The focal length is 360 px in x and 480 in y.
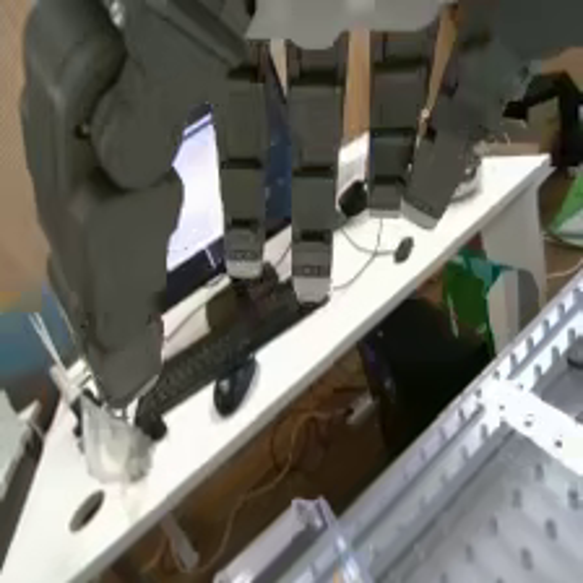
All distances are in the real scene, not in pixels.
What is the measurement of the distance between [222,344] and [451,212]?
555 mm

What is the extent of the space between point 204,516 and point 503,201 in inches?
55.12

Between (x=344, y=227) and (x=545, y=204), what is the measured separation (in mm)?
1735

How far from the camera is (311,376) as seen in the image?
2.027 ft

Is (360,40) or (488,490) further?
(360,40)

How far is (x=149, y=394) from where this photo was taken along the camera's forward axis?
0.771 metres

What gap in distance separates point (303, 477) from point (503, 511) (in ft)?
4.157

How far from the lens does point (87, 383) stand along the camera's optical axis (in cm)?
102.2

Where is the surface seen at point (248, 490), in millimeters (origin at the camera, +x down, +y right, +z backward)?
(638, -197, -1499)

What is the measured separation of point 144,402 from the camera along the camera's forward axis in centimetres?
75.3

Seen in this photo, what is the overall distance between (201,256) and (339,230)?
38.0cm

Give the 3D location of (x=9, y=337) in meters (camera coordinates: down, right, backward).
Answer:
(0.204, -1.643, -2.030)

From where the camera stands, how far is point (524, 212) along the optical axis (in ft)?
2.620

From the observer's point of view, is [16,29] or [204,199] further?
[16,29]

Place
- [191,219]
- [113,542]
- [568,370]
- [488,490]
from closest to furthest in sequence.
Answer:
[488,490] → [568,370] → [113,542] → [191,219]

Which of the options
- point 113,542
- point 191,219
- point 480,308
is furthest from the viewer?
point 480,308

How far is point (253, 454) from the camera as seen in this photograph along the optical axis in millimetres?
1630

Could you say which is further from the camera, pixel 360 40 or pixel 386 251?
pixel 360 40

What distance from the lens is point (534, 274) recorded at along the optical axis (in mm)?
860

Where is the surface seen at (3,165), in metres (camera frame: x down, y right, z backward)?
(-0.553, -1.714, -2.082)

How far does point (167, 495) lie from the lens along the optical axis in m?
0.546

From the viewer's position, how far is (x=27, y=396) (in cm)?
182.9

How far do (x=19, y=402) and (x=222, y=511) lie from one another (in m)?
1.200
